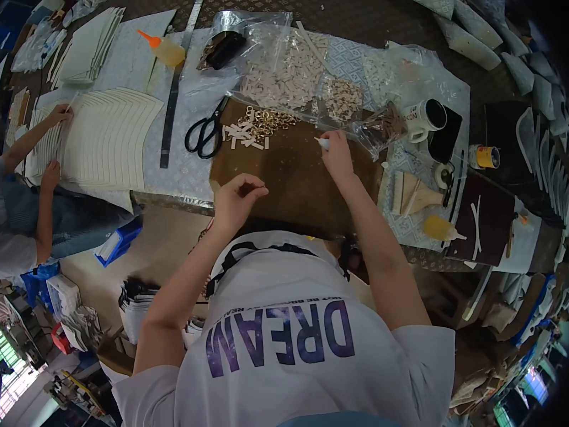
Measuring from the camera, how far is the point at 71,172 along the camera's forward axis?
0.51 m

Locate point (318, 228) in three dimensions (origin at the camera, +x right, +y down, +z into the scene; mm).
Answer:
(93, 40, 593)

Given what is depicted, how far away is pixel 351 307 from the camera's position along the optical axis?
232mm

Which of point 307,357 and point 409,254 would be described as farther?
point 409,254

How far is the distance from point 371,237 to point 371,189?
20.6cm

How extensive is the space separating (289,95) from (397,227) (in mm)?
475

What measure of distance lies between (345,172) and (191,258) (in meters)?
0.36

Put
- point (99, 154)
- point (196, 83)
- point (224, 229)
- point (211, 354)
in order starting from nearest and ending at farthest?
1. point (211, 354)
2. point (224, 229)
3. point (196, 83)
4. point (99, 154)

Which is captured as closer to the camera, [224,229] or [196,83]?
[224,229]

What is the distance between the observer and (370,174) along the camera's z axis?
0.56 meters

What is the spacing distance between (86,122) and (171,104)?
0.36 metres

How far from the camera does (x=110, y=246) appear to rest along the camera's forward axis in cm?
112.2

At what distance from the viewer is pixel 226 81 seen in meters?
0.47

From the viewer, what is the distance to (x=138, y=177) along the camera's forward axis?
1.762 feet

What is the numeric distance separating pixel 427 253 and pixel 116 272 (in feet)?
7.08

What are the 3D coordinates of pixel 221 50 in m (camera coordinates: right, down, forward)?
(-0.145, -0.415, 0.424)

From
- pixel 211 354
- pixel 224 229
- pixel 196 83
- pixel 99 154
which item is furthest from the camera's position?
pixel 99 154

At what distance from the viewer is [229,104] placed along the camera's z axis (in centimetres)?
50.9

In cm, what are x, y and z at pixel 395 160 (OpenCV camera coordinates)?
(31.8, -15.1, 55.4)

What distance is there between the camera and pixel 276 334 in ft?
0.70

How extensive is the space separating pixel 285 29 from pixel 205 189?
513mm

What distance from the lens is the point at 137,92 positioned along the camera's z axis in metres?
0.48

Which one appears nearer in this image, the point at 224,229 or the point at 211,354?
the point at 211,354
